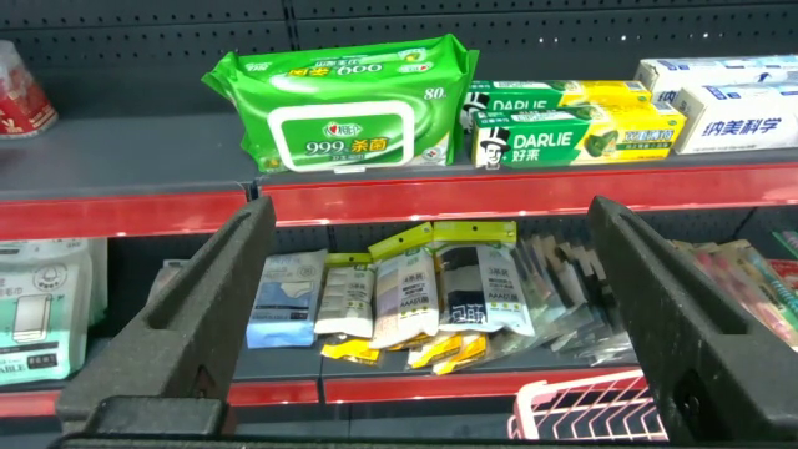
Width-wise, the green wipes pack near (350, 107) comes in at 0.102 m.
